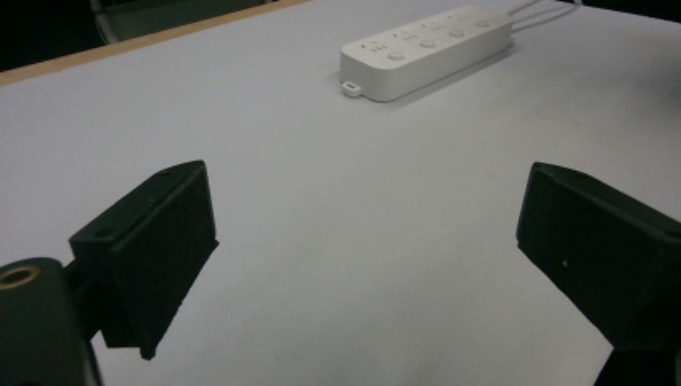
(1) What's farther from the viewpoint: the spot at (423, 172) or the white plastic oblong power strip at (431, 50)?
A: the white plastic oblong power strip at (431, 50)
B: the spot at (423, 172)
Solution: A
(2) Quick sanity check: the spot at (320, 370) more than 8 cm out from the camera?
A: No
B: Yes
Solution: B
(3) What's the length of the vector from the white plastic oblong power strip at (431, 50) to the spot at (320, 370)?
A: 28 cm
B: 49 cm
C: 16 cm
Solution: A
